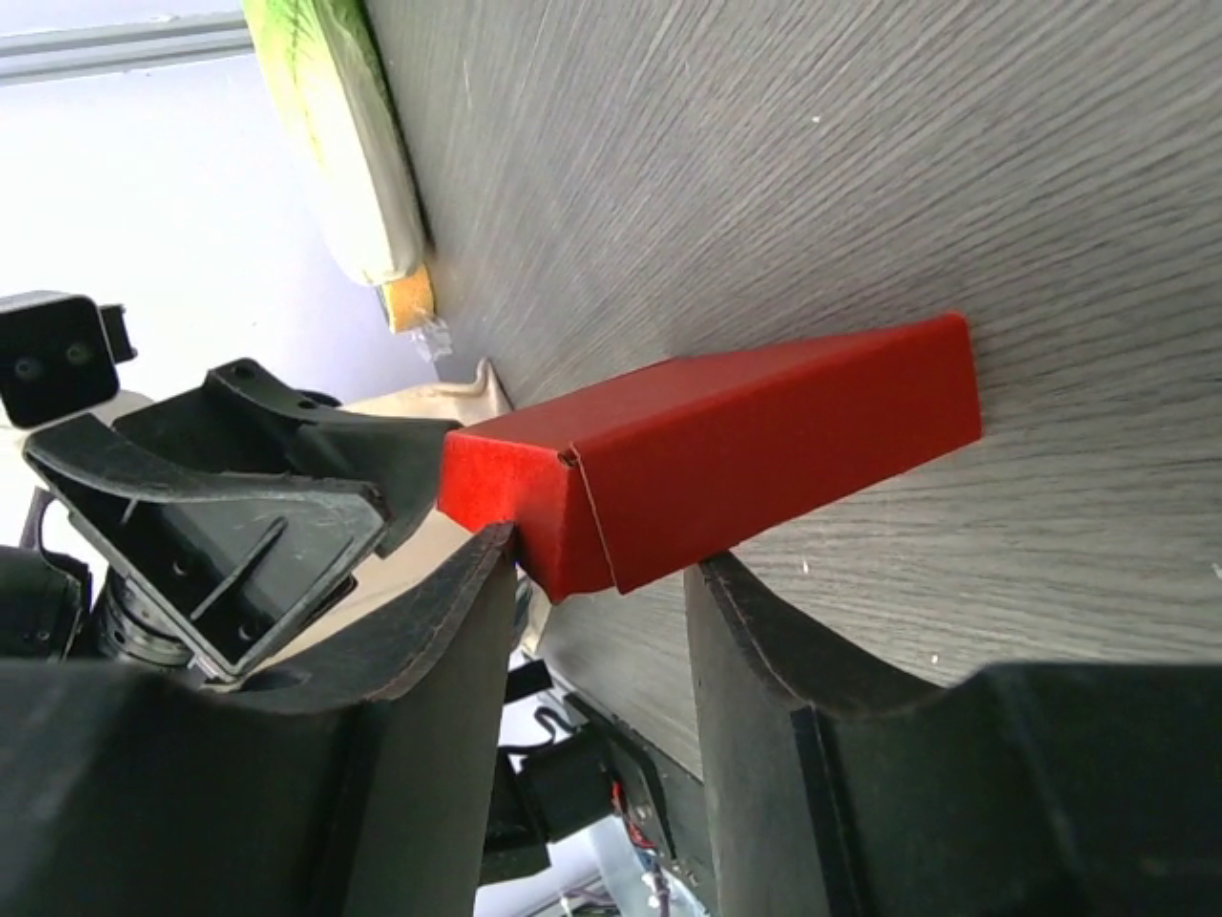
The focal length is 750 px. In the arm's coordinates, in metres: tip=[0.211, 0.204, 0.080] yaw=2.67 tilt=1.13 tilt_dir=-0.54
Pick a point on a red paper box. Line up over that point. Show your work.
Red paper box: at (634, 476)
Spot straight below the gripper: (885, 441)
Gap right in the picture ≈ 0.012 m (as if seen from straight overhead; perspective puts the point's pixel left of the landing spot)
Gap up in the picture ≈ 0.033 m (as if seen from straight overhead; perspective puts the point's pixel below the landing spot)
Picture right, in the arm's axes = (cos(yaw), sin(yaw)) = (cos(2.67), sin(2.67)) = (-0.891, 0.454)
Picture up, in the arm's axes = (-sin(yaw), cos(yaw)) = (-0.454, -0.891)
Move = gap right × picture right + gap up × picture up = 0.012 × (-0.891, 0.454) + 0.033 × (-0.454, -0.891) = (-0.026, -0.024) m
Target = tip + move = (0.211, 0.204) + (-0.026, -0.024) = (0.185, 0.180) m
Distance to move = √((-0.026)² + (-0.024)²) = 0.035 m
Lined up before moving (within 0.02 m)? 0.035 ≥ 0.02, so no
